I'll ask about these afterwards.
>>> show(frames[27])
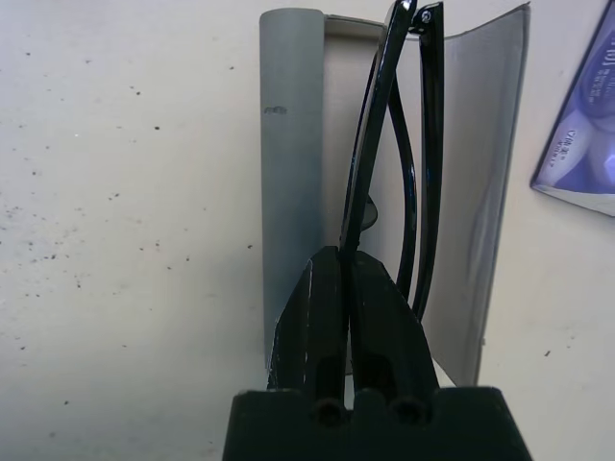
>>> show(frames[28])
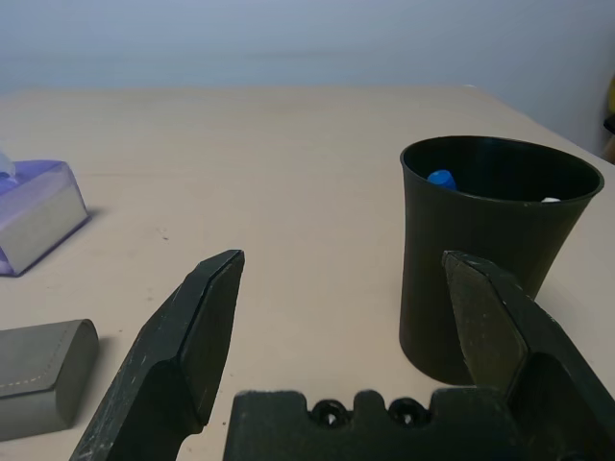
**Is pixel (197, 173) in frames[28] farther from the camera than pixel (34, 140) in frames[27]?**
yes

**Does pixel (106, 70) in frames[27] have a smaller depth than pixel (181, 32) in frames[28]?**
yes

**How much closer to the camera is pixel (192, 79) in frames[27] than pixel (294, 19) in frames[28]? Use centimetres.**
101.2 cm

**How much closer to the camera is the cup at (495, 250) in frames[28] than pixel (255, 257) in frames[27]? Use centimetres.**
2.3 cm

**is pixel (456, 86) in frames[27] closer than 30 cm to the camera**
yes

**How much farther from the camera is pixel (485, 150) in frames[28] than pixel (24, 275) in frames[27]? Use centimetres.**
4.8 cm

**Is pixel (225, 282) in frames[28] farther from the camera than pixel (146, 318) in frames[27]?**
no

